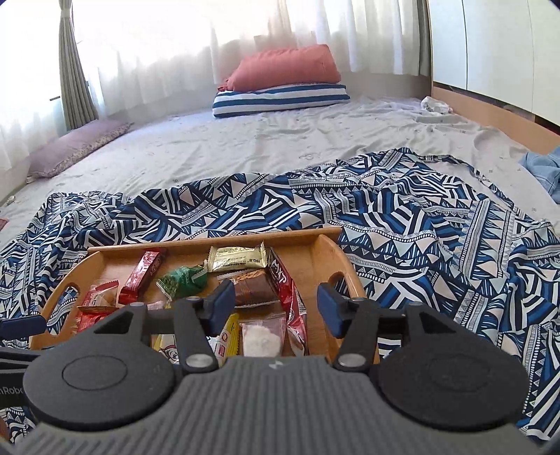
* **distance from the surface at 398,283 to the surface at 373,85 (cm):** 147.2
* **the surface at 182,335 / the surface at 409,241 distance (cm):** 31.7
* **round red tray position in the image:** Not found
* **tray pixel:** 336,259
